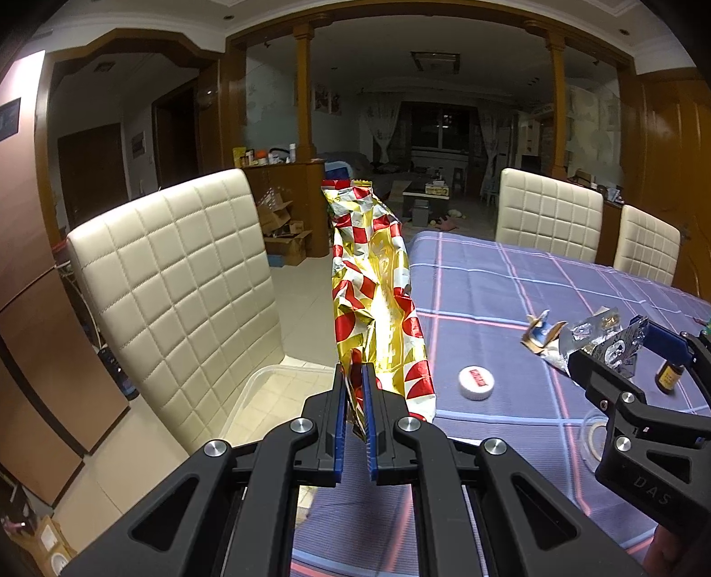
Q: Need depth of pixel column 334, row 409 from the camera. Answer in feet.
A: 0.3
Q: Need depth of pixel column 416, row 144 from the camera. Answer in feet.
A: 17.5
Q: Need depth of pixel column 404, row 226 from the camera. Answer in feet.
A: 11.0
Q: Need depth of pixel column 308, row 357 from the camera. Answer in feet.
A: 4.6
